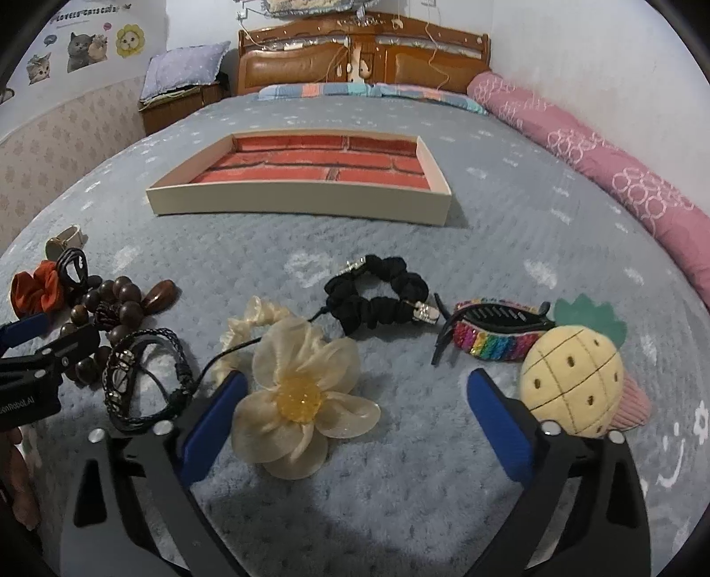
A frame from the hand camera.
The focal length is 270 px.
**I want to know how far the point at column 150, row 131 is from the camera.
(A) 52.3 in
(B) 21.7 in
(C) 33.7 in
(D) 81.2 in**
(A)

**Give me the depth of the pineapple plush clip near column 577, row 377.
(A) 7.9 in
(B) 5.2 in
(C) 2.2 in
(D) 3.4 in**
(D)

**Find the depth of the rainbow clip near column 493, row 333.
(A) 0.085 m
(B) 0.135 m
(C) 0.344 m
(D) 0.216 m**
(B)

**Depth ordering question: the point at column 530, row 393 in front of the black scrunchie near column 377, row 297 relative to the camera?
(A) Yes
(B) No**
(A)

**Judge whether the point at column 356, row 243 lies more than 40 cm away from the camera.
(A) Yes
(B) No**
(B)

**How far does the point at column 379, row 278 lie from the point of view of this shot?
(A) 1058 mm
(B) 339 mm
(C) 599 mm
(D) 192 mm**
(D)

